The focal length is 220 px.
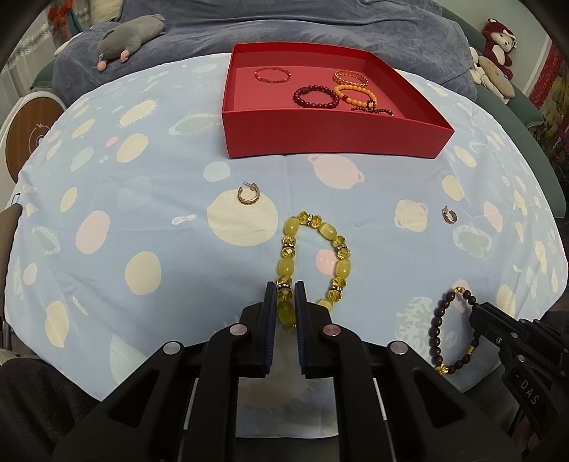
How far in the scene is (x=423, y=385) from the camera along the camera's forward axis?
4.7 cm

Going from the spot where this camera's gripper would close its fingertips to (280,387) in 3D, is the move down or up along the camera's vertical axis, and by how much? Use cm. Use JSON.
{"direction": "down", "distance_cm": 6.1}

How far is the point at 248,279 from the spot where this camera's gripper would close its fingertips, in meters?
0.026

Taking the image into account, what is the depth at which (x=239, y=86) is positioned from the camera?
252 millimetres

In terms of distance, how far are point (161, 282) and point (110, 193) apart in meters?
0.119

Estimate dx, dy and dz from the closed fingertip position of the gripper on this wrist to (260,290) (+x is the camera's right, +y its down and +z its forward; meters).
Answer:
(-0.016, 0.004, 0.007)

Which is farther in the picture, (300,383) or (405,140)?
(405,140)

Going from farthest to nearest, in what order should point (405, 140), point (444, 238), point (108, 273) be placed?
point (405, 140) > point (444, 238) > point (108, 273)

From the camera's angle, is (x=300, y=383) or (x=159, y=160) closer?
(x=300, y=383)

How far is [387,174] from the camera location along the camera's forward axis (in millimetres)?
192

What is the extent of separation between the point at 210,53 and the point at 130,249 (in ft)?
2.802

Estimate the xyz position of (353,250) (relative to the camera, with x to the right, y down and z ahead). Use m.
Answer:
(0.050, 0.014, 0.154)

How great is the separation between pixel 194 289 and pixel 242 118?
0.129m

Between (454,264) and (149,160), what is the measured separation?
31.0 cm

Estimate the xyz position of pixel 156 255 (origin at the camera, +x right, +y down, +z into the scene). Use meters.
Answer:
(-0.096, 0.018, 0.143)

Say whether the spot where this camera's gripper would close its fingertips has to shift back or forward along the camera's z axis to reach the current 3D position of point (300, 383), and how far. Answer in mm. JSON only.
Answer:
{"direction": "back", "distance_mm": 20}

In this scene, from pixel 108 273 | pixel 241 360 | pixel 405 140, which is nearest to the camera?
pixel 241 360

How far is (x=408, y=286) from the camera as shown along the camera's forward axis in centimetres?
14.3

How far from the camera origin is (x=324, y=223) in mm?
161

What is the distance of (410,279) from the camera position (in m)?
0.146

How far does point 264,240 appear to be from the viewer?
0.154m

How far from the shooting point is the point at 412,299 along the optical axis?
0.454 ft

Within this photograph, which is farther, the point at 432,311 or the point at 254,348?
the point at 432,311

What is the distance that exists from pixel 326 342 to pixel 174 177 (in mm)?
178

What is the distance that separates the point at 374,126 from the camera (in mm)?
168

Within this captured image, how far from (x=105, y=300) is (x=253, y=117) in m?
0.185

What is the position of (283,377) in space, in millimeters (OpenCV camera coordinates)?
(-1, 90, 113)
